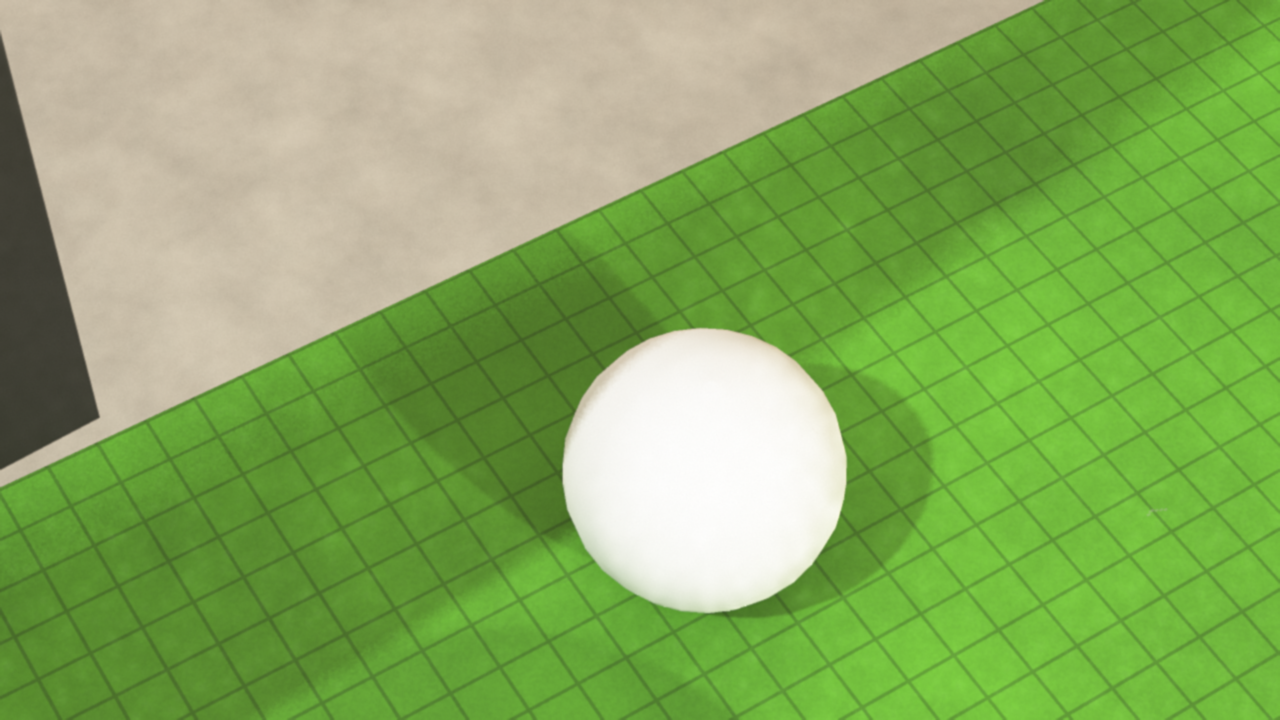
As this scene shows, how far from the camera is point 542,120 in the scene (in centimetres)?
142.2

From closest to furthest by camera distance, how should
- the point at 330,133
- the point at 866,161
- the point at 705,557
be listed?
1. the point at 705,557
2. the point at 866,161
3. the point at 330,133

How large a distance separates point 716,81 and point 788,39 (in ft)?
0.180

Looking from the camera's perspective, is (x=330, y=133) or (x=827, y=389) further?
(x=330, y=133)

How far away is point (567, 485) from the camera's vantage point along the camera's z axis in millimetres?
415

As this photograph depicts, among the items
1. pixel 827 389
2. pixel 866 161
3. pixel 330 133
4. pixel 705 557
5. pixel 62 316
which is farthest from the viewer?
pixel 330 133

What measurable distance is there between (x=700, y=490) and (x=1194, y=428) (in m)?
0.111

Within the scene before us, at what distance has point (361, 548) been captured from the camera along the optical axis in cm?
43.8

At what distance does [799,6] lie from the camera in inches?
58.30

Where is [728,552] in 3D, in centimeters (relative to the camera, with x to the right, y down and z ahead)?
(1.4, 3.1, 40.1)

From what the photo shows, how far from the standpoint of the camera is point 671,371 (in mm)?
405

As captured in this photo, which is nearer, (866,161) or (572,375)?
(572,375)

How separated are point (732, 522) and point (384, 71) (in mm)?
1072

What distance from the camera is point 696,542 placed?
400mm

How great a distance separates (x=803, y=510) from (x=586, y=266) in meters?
0.092

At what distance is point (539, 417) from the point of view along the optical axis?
456mm

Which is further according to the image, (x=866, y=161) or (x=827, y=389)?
(x=866, y=161)

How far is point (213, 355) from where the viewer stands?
1318 millimetres

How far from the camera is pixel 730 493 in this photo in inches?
15.66

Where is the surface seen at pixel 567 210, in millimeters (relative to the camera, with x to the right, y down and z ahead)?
(-40, -83, 1383)

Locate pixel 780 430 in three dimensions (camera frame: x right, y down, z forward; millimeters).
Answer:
(23, 11, 402)

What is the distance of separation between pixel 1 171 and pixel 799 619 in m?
0.196

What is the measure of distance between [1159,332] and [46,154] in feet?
3.369
